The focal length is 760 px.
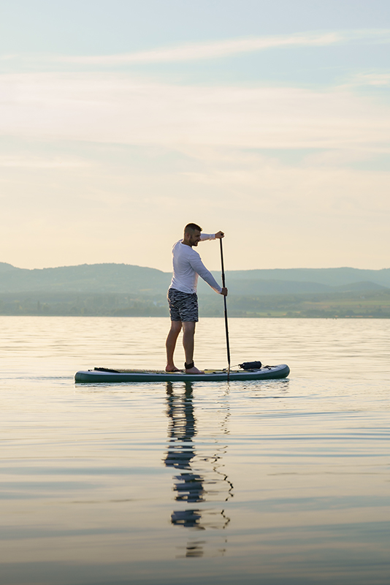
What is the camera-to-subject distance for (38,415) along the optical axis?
1060cm

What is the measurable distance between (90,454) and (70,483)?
4.44 ft

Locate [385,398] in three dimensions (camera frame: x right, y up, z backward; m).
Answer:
(3.21, -1.79, -12.88)

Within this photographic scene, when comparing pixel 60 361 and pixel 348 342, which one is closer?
pixel 60 361

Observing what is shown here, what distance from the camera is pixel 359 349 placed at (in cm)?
3388

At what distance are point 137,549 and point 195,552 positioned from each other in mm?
351

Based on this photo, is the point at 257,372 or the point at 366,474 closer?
the point at 366,474

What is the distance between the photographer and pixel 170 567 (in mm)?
4254

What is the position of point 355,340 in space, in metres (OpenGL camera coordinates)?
(9.96, -2.97, -47.47)

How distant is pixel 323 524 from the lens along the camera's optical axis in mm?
5133

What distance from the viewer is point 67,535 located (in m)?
4.86

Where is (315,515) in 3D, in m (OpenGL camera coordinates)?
(0.84, -1.56, -5.35)

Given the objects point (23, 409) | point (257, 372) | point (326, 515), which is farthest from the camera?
point (257, 372)

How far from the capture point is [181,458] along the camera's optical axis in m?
7.36

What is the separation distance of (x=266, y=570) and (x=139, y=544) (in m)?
0.84

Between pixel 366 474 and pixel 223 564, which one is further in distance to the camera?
pixel 366 474

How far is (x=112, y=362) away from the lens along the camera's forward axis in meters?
23.1

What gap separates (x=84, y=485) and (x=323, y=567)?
2.55m

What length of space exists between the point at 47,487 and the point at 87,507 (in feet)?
2.66

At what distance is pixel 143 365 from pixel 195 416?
1134 centimetres

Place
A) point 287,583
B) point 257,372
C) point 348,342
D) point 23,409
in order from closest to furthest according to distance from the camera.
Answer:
point 287,583
point 23,409
point 257,372
point 348,342

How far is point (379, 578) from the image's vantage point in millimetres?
4148

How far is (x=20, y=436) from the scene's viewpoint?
8805 mm
